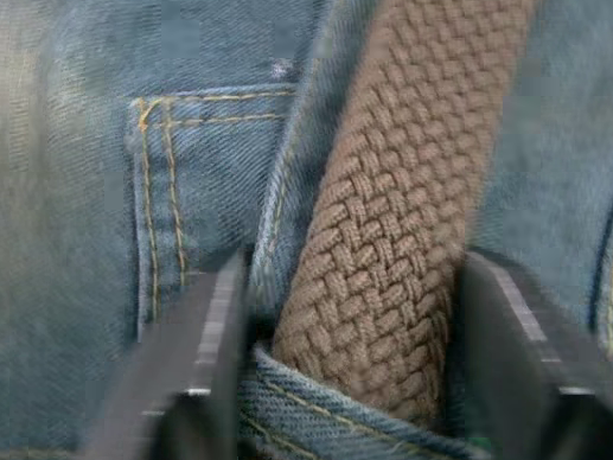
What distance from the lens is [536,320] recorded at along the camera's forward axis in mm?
68

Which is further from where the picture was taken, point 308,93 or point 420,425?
point 308,93

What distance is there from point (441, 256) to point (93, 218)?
0.225 ft

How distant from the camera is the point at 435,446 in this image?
2.82 inches

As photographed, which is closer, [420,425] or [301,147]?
[420,425]

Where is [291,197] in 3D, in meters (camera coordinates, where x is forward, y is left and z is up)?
(0.099, 0.003, 0.007)

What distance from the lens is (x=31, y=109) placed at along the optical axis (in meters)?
0.099

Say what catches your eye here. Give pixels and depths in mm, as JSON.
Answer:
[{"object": "belt", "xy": [409, 181], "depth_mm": 83}]

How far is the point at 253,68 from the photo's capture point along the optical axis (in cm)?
10.9

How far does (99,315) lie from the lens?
3.61 inches

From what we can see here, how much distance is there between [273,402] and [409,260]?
32mm

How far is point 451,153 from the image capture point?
0.086 m

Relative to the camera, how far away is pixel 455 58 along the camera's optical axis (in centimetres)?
9.0

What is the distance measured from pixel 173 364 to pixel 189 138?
0.055 m

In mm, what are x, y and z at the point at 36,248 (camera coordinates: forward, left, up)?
(91, 53, -4)

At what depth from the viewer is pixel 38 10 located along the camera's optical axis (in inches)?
4.14
